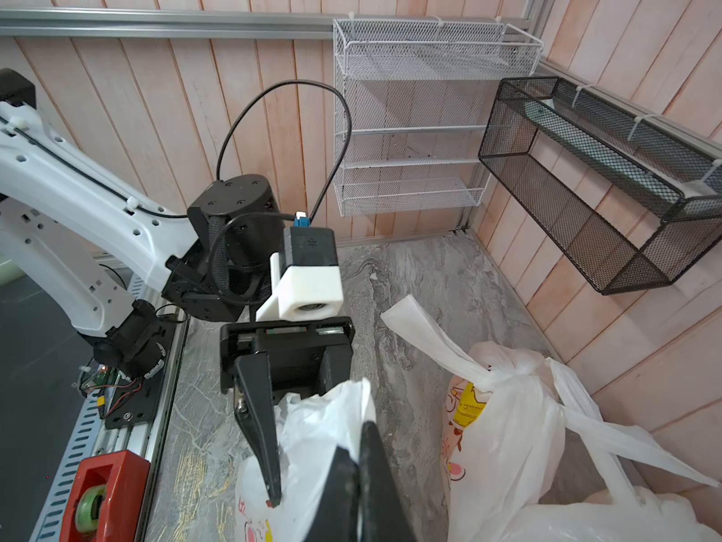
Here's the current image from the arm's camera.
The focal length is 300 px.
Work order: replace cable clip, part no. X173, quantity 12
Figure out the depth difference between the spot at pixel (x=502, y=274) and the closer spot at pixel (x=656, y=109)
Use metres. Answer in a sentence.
Relative to the camera, the spot at pixel (x=502, y=274) is deeper than the spot at pixel (x=656, y=109) by 0.330 meters.

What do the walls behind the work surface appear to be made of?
Pinkish wooden planks

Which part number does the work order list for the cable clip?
The part number listed for the cable clip is X173.

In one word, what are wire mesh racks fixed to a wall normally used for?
Storage

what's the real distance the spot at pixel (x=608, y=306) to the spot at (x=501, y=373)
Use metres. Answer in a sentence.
The Euclidean distance from the spot at pixel (x=608, y=306) to the spot at (x=501, y=373) measures 0.307 meters.

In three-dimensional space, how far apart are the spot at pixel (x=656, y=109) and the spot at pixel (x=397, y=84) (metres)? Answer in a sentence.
The 3D distance between the spot at pixel (x=656, y=109) and the spot at pixel (x=397, y=84) comes to 0.388 meters.

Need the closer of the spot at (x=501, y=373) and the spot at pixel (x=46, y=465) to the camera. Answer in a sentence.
Between the spot at (x=501, y=373) and the spot at pixel (x=46, y=465), the one that comes first in depth is the spot at (x=501, y=373).

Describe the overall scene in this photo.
A white and black robotic arm reaches over a grey marbled surface, with its gripper near a white plastic bag. More white bags sit to the right. Wire mesh racks, one white and one black, hang on walls with a wood-plank look.

